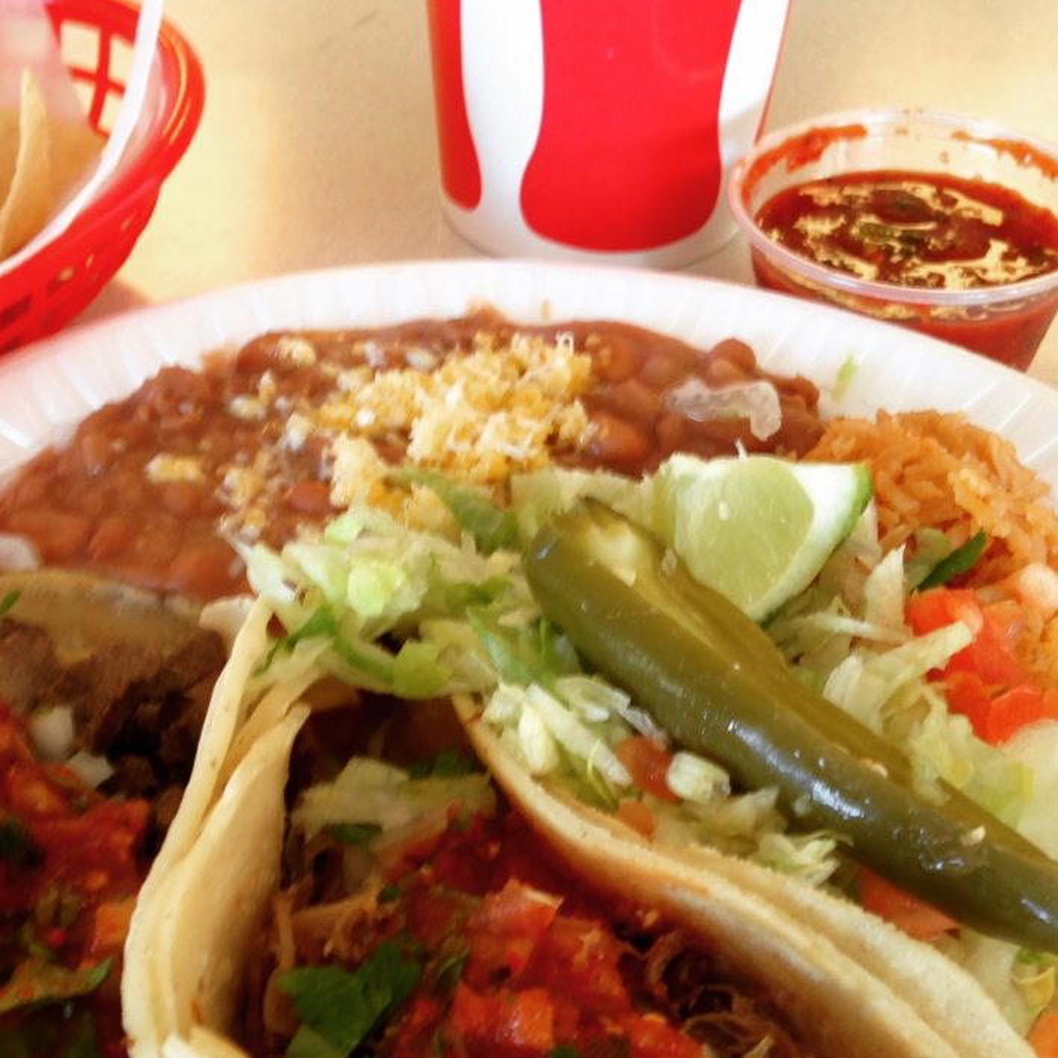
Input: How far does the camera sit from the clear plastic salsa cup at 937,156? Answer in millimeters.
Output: 424
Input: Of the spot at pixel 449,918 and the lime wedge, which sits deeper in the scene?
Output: lime wedge
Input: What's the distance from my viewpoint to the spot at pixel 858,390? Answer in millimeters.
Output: 371
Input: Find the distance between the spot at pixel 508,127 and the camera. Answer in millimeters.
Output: 416
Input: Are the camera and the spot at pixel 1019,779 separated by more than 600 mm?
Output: No
